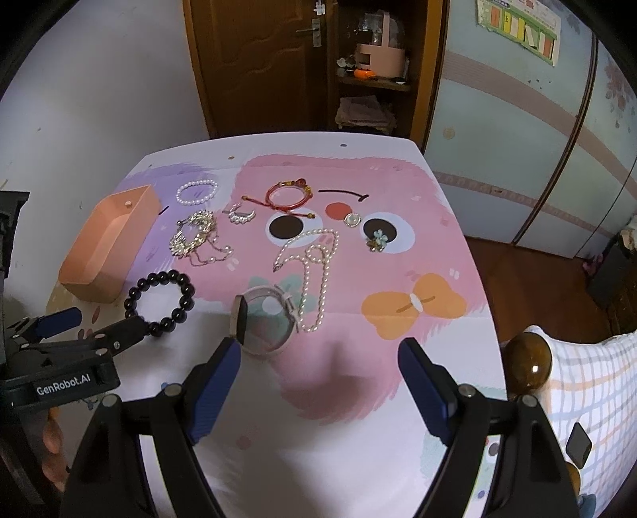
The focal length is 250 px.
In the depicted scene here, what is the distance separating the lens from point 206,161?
0.399 meters

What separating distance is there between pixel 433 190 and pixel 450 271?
162 millimetres

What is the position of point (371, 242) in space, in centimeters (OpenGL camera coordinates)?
(6.0, 3.6, -27.0)

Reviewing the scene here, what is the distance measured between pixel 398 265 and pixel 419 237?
0.056m

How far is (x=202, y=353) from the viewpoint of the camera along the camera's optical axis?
19.8cm

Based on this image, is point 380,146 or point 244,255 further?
point 380,146

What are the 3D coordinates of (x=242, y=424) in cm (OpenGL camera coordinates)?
(-6.2, -12.2, -16.5)

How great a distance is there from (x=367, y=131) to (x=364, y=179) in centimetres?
89.8

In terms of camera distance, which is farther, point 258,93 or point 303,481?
point 258,93

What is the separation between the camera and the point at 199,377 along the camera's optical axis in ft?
0.259

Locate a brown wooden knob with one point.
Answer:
[527,366]

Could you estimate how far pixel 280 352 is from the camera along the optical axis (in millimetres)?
198

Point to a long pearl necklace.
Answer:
[314, 271]

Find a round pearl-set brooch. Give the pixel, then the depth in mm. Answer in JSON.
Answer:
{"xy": [352, 219], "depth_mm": 294}

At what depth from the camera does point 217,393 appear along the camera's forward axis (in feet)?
0.268

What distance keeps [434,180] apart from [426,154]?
2.077 feet

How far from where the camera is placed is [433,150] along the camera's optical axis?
2.668 feet

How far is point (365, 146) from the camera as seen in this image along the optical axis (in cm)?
41.7

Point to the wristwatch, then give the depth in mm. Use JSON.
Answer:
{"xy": [266, 322], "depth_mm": 217}

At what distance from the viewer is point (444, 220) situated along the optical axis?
0.978 feet

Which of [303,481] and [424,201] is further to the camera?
[424,201]

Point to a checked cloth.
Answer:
(589, 382)
